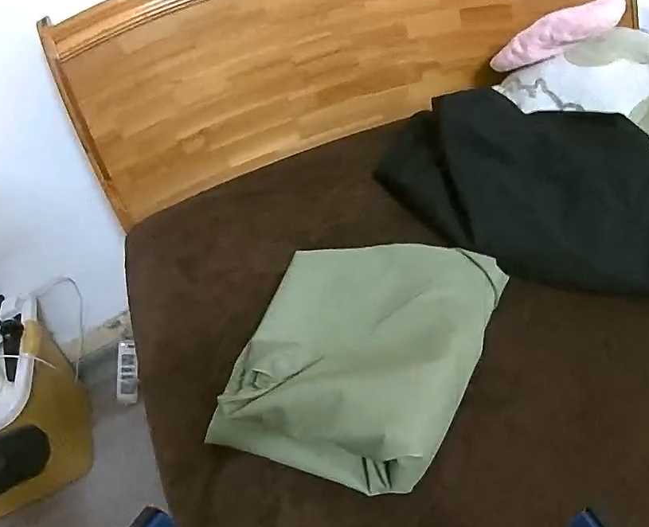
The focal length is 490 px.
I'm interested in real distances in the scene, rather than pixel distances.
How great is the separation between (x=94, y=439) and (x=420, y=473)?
1.01 m

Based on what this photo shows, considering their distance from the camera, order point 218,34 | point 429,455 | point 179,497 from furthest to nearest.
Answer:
point 218,34, point 179,497, point 429,455

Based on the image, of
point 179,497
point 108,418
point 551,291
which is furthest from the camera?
point 108,418

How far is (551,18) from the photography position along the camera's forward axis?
0.84 meters

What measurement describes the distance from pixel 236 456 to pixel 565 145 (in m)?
0.67

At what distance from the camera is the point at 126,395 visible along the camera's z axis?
3.843ft

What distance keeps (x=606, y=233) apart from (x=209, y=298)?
24.07 inches

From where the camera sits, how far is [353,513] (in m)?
0.46

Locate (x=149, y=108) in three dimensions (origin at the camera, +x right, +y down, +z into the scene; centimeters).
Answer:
(-34.3, -31.7, 89.4)

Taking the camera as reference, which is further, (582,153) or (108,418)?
(108,418)

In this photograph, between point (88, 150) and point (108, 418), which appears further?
point (108, 418)

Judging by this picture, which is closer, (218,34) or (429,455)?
(429,455)

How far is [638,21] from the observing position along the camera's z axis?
1.16 metres

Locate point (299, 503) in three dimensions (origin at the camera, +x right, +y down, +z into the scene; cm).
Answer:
(-3.0, 25.6, 48.3)

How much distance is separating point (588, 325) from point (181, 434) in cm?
56.2

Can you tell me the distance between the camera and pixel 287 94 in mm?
985

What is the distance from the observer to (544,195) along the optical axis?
2.263ft

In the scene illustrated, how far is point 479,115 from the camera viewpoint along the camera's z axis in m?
0.79

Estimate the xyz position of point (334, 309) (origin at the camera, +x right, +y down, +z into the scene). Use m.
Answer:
(0.013, 0.057, 0.612)

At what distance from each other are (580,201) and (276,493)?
58.8 centimetres

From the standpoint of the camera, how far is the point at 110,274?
1.20 m

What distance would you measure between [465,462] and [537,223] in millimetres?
374

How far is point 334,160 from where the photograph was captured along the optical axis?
1005 millimetres
